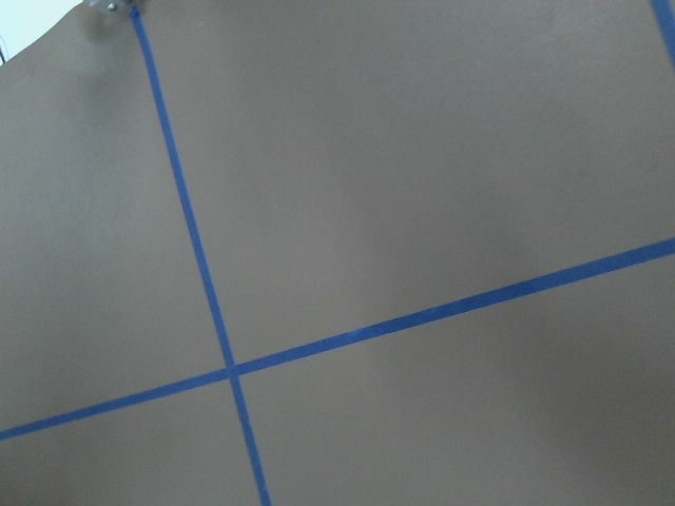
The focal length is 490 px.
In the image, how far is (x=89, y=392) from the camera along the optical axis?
508 millimetres

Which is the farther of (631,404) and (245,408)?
(245,408)

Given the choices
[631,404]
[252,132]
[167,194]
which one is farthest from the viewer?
[167,194]

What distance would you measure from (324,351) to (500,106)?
237mm

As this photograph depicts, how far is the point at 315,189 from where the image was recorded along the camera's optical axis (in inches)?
16.20

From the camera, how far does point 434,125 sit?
1.229 feet

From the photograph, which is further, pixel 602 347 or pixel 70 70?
pixel 70 70

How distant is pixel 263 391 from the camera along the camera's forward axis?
1.412ft

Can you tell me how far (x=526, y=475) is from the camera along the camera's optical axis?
1.150ft

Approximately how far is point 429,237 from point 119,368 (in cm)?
33.9

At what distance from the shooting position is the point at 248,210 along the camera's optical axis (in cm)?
43.6

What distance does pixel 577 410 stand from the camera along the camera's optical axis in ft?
1.110

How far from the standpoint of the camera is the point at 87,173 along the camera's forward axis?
507mm

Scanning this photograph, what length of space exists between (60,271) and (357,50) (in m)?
0.385

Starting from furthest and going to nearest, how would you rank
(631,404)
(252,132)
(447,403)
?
(252,132) > (447,403) > (631,404)

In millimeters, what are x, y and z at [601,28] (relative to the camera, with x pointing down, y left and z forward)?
(-152, -181, 332)

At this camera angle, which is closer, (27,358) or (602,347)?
(602,347)

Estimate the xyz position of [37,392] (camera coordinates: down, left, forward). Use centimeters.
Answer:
(15.7, 33.2, 53.6)

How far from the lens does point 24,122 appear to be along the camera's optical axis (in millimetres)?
542

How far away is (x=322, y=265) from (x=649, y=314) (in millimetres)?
239

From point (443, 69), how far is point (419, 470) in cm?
31.1

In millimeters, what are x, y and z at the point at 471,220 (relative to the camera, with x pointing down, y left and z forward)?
(-23, -100, 365)

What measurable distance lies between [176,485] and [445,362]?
0.954 feet
